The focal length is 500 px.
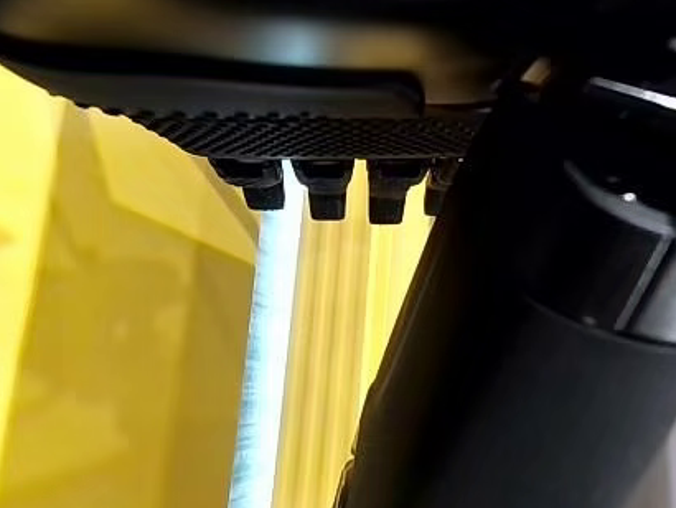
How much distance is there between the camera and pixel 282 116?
7.3 cm

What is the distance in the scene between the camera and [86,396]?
55.4 centimetres

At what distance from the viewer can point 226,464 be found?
2.561ft

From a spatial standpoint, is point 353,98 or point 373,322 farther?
point 373,322

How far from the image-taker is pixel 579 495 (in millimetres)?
67

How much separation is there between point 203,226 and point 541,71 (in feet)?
2.298

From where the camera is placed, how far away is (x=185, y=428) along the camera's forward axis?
2.288ft

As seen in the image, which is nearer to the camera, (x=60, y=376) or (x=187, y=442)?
(x=60, y=376)

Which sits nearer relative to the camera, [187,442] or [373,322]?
[373,322]

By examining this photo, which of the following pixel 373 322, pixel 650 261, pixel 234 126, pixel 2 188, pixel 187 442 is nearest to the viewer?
pixel 650 261

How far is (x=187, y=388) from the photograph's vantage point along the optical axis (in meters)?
0.695

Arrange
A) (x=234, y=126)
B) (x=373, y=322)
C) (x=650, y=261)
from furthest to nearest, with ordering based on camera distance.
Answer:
(x=373, y=322), (x=234, y=126), (x=650, y=261)

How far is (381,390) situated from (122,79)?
0.057 metres

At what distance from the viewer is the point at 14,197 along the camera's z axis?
19.15 inches

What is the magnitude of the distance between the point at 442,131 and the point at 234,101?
0.104ft

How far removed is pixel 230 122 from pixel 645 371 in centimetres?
6.7

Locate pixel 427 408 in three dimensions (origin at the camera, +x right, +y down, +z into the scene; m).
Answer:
(0.013, 0.022, 0.070)

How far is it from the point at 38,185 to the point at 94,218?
0.067 metres

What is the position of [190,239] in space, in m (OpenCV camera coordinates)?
(-0.200, -0.019, 0.696)

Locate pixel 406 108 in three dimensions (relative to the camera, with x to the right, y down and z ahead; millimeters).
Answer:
(9, -18, 61)

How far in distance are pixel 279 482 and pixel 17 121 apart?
0.428 meters

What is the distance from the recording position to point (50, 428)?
0.518m

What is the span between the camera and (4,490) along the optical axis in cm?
47.7
